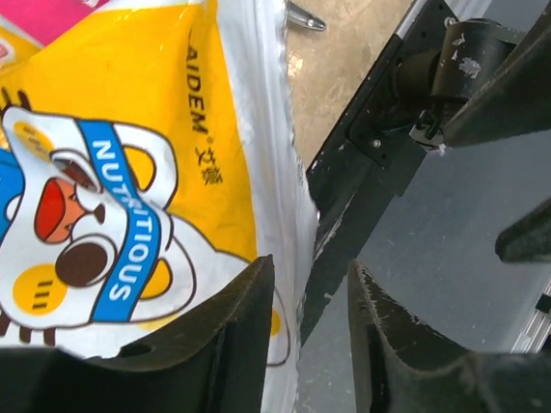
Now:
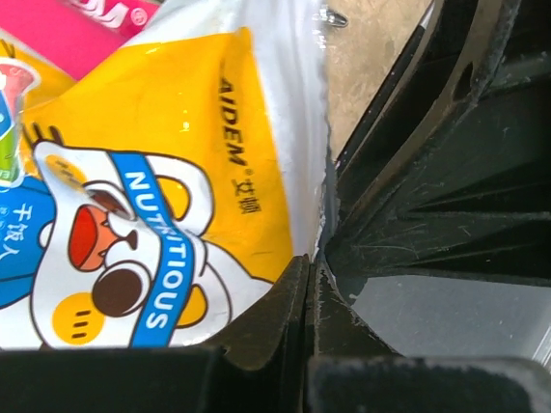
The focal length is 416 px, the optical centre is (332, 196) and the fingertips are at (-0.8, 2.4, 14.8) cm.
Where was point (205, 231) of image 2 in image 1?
[169, 202]
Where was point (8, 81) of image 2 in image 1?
out of view
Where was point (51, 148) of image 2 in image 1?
[19, 114]
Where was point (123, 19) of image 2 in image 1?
out of view
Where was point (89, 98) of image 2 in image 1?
[59, 63]
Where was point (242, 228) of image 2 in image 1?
[206, 199]
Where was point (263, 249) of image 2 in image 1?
[227, 221]
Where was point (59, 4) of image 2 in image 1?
out of view
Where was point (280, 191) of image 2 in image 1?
[241, 161]
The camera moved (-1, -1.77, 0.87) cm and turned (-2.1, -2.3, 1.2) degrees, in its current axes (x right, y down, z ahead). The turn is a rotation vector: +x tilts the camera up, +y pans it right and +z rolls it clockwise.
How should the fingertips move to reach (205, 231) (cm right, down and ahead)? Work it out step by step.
In image 1: (169, 202)
Lens distortion: small
Corrected for the turn = (169, 202) rotated by (2.1, 2.3, -1.2) degrees = (188, 190)
Disparity in y = 190 - 231 = -41 px
Pixels from centre = 190 - 196 = -6 px
Depth = (focal length · move down - pixels from centre · move ahead) / disparity = (416 · (-1.77) - (-6) · 0.87) / (-41) = (-736.32 - (-5.22)) / (-41) = -731.1 / (-41) = 17.8 cm
Right of the camera = (x - centre x) · depth / focal length = (205 - 332) · 17.8 / 416 = -5.4 cm
Down from the camera = (y - centre y) · depth / focal length = (231 - 196) · 17.8 / 416 = 1.5 cm
Offset = (right, down, depth) - fingertips = (-5.4, 1.5, 17.8) - (-0.8, 2.4, 14.8) = (-4.6, -0.9, 3.0) cm
If I closed now, would that point be between the fingertips? no
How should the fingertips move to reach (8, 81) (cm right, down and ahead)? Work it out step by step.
In image 1: out of view, so can't triangulate
Depth ≈ 19.2 cm
Right of the camera ≈ -15.2 cm
Down from the camera ≈ -5.4 cm
Offset = (right, down, depth) - fingertips = (-15.2, -5.4, 19.2) - (-0.8, 2.4, 14.8) = (-14.4, -7.8, 4.4) cm
If I closed now, would that point be between the fingertips? no
